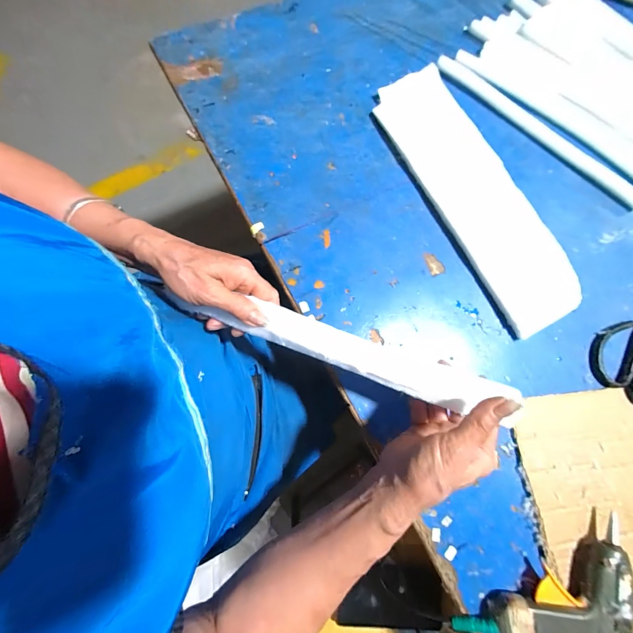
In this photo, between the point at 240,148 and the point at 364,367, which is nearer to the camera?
the point at 364,367

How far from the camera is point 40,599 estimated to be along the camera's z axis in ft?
0.39

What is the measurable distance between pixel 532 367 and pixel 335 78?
0.46 m

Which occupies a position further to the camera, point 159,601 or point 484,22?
point 484,22

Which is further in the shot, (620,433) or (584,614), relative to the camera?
(620,433)

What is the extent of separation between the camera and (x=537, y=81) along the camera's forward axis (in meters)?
0.41

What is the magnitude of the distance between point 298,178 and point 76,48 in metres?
1.73

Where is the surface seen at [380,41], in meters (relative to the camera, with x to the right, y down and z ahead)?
(0.093, -0.400, 0.438)

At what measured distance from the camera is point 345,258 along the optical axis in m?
0.37

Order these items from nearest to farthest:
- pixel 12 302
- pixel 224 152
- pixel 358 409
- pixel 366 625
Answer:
1. pixel 12 302
2. pixel 358 409
3. pixel 224 152
4. pixel 366 625

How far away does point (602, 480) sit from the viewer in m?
0.32

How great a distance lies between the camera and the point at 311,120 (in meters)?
0.41

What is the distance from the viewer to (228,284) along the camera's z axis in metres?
0.27

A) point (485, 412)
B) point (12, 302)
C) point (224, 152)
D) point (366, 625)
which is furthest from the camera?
point (366, 625)

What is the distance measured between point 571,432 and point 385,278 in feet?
0.88

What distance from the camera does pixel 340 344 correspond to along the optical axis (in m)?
0.27

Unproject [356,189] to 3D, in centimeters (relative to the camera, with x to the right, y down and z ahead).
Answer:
(5.1, -16.4, 39.1)

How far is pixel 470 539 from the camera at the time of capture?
312 millimetres

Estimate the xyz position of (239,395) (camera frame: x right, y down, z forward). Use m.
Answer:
(-0.082, 0.084, 0.321)

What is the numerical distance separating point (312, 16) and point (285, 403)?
22.07 inches

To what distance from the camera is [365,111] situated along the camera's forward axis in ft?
1.35

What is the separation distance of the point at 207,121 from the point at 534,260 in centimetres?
45.1

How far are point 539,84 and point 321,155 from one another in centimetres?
31.3
